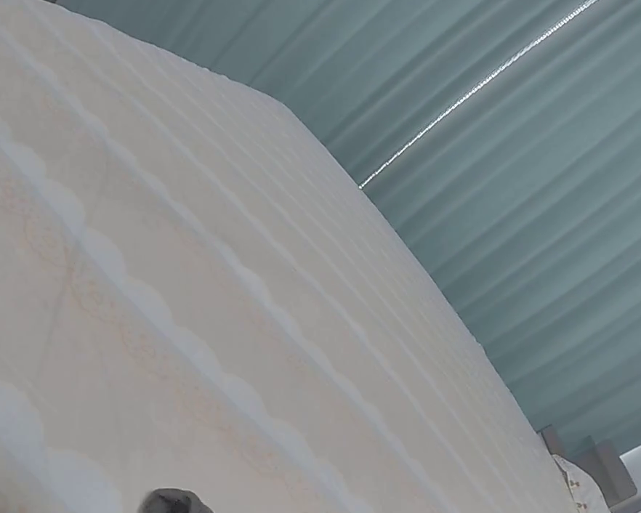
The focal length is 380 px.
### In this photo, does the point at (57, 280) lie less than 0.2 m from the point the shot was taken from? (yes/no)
yes

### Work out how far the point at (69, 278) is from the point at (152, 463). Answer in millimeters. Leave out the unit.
74

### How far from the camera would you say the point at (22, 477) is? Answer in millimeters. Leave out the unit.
64

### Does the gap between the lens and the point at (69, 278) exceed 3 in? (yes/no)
yes

